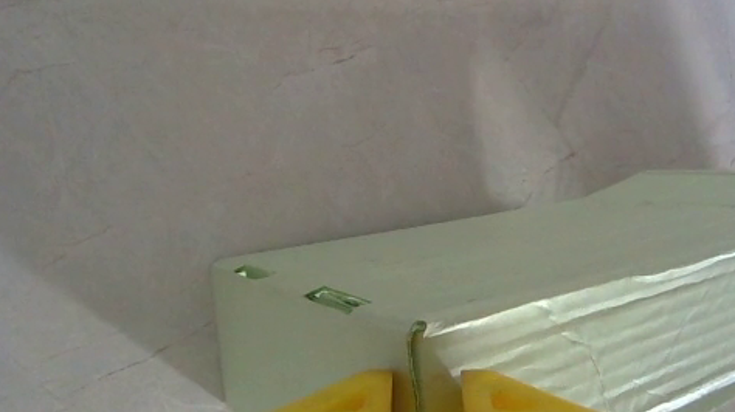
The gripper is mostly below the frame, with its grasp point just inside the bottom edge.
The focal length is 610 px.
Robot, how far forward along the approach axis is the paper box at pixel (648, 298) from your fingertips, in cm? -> 3.0 centimeters or so.
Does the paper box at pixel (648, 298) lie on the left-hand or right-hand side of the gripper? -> My answer: right.
